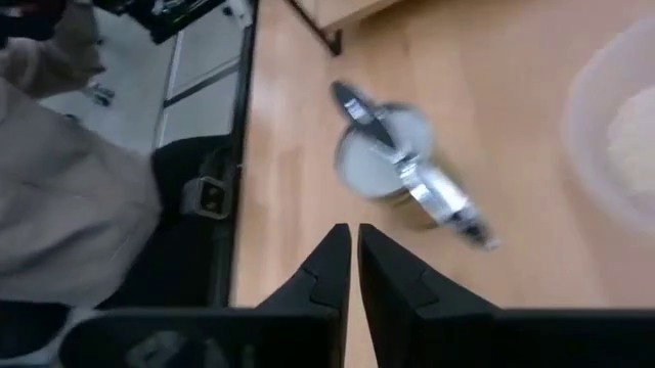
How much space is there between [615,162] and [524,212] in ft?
0.206

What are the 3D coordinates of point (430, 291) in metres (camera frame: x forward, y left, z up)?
(0.062, -0.019, -0.020)

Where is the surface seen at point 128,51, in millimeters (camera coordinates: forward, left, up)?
(2688, 1646, 1091)

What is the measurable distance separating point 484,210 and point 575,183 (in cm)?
6.3

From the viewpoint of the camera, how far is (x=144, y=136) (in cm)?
214.9

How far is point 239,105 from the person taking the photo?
47.3 centimetres

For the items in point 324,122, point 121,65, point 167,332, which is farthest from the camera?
point 121,65

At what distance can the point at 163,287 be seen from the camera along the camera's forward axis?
514 millimetres

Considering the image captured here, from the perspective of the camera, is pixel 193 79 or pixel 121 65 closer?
pixel 193 79

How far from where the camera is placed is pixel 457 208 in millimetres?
165

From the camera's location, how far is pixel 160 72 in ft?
7.878

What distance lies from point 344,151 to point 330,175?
0.130 meters

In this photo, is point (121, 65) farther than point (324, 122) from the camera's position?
Yes

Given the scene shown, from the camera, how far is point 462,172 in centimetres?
28.0

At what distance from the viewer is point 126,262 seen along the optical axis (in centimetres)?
53.2

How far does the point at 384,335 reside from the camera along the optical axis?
0.081 m

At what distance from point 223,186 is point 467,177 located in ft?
0.911

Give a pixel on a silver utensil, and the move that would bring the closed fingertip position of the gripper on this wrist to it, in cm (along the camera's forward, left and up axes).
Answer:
[409,174], offset (7.5, -3.5, 2.4)
